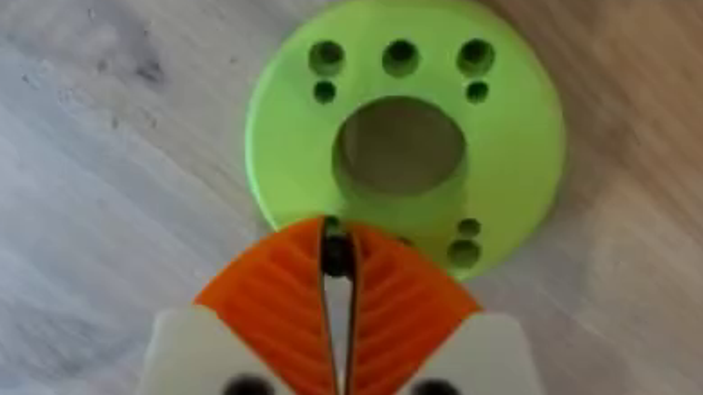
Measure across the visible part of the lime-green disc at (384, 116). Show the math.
Actual span ≈ 9.3 cm
Edge pixels: (259, 82), (563, 165)
Apparent span = √((563 - 259)² + (165 - 82)²) = 315 px
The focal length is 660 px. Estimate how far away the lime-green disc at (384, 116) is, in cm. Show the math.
Depth = focal length × actual span / apparent span = 660 × 9.3 / 315 = 19.5 cm
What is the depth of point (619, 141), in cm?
19.6
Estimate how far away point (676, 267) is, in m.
0.211
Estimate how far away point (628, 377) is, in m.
0.231
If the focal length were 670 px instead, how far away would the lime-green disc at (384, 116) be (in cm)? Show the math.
Depth = focal length × actual span / apparent span = 670 × 9.3 / 315 = 19.8 cm
